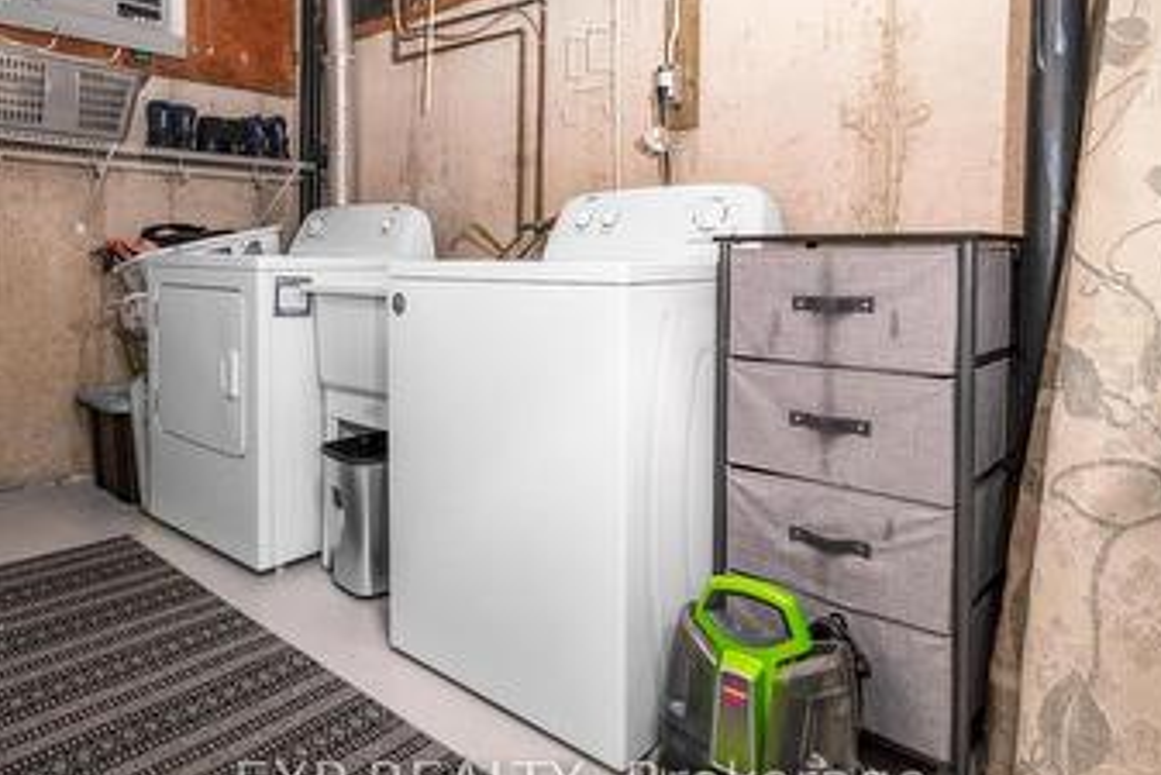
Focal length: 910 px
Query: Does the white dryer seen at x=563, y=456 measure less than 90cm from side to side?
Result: Yes
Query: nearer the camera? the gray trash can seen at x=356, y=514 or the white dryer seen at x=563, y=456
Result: The white dryer
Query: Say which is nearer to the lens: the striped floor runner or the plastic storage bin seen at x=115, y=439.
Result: The striped floor runner
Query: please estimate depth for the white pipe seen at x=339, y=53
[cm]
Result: About 326cm
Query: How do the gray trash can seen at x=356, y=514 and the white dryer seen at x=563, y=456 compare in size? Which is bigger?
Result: The white dryer
